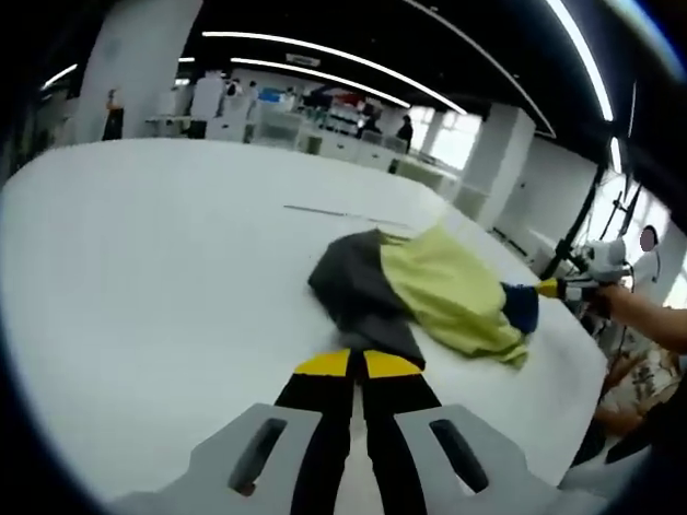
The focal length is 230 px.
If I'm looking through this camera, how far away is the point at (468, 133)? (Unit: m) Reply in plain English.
The camera is separated from the point at (468, 133) by 4.33 m.
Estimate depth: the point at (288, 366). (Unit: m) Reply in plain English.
The point at (288, 366) is at a depth of 0.17 m.
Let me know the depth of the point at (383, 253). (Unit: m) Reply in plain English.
The picture puts the point at (383, 253) at a depth of 0.33 m.
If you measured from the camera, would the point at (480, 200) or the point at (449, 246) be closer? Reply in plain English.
From the camera's viewpoint, the closer of the point at (480, 200) and the point at (449, 246) is the point at (449, 246).
